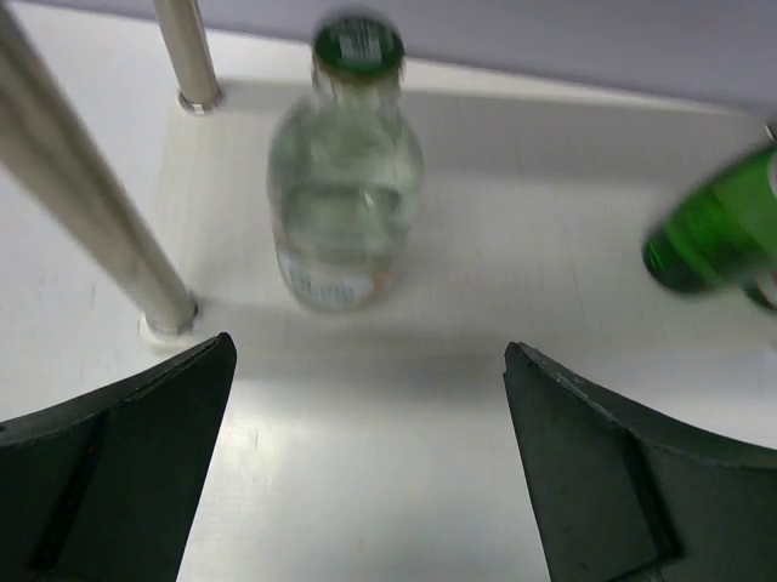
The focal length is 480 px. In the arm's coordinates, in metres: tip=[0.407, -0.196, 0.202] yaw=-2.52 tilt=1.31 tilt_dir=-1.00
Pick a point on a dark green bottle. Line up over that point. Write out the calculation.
Dark green bottle: pixel (716, 243)
Going straight down, the gripper lands at: (330, 433)
Error right in the picture ≈ 0.206 m
Error up in the picture ≈ 0.094 m
Picture right, in the arm's axes = (cos(yaw), sin(yaw)) = (cos(-2.52), sin(-2.52)) = (-0.813, -0.582)
Picture up, in the arm's axes = (-sin(yaw), cos(yaw)) = (0.582, -0.813)
Move = error right × picture right + error up × picture up = 0.206 × (-0.813, -0.582) + 0.094 × (0.582, -0.813) = (-0.113, -0.196) m
New position = tip + move = (0.407, -0.196) + (-0.113, -0.196) = (0.294, -0.392) m
Distance to move = √((-0.113)² + (-0.196)²) = 0.226 m
Already lined up (within 0.02 m)? 0.226 ≥ 0.02, so no
